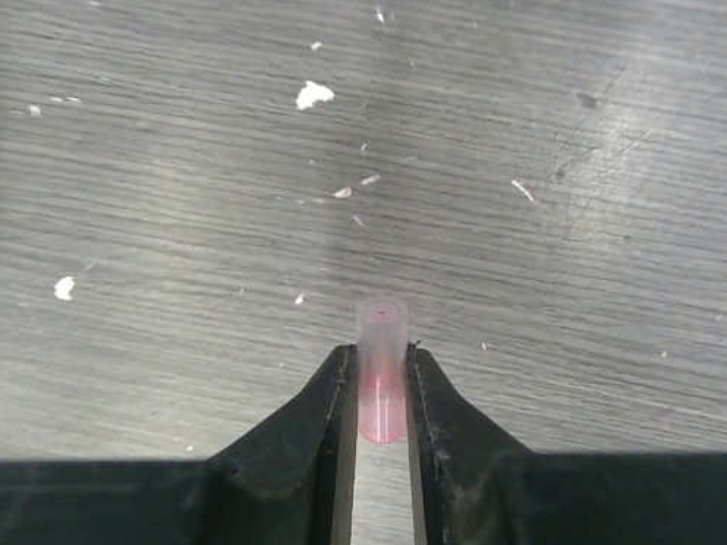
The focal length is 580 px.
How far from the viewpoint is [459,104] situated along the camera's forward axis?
15.6 centimetres

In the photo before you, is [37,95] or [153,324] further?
[153,324]

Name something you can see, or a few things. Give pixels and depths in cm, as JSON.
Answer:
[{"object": "pink cap", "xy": [381, 365], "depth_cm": 14.7}]

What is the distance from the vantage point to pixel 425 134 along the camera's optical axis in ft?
0.525

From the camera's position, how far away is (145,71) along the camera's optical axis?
6.42 inches

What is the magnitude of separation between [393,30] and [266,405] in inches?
5.04

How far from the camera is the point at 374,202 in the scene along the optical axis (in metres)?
0.169

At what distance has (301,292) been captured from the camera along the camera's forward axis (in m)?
0.184

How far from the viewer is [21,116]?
173 millimetres

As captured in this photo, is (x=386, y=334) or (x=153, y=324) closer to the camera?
(x=386, y=334)

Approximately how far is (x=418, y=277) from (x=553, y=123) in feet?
0.192

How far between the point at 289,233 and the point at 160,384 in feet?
0.250

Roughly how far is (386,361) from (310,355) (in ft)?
0.168

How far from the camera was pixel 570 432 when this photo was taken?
0.191 metres

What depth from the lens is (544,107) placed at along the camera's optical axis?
15.3cm

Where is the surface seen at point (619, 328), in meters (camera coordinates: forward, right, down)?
(0.175, 0.079, 0.018)

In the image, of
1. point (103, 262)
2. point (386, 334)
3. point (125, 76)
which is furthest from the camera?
point (103, 262)

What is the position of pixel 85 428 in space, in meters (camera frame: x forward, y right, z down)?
(0.216, -0.104, 0.058)
